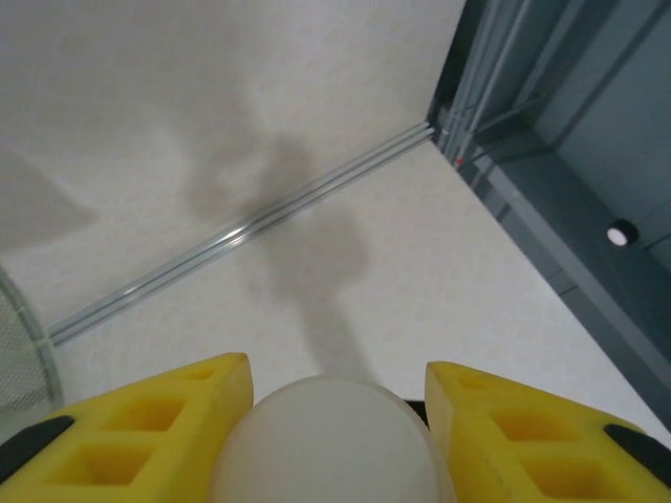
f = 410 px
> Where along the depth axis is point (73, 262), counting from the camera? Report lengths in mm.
around 681 mm
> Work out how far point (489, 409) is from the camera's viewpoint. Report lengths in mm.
around 68 mm
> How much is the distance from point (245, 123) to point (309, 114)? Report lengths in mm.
around 117 mm
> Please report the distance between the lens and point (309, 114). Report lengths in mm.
around 681 mm
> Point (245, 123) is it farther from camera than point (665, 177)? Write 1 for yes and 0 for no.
0
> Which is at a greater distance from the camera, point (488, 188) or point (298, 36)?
point (488, 188)
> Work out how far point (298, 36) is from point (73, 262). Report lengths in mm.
around 514 mm
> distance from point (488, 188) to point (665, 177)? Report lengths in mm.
around 1219 mm
